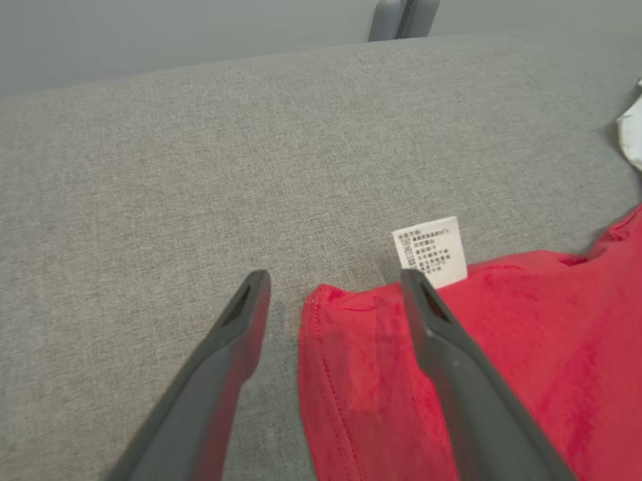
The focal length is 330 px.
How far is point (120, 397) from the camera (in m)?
0.137
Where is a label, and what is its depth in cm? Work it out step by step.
Location: (428, 245)
Edges: (400, 262), (462, 248)
Apparent size = sqrt((462 - 400)^2 + (262 - 248)^2) = 64 px
Actual size ≈ 2.7 cm
Depth = focal length * actual size / apparent size = 330 * 2.7 / 64 = 13.9 cm
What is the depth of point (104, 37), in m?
0.375
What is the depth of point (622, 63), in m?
0.291
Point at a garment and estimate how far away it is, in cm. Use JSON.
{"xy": [622, 332], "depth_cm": 16.6}
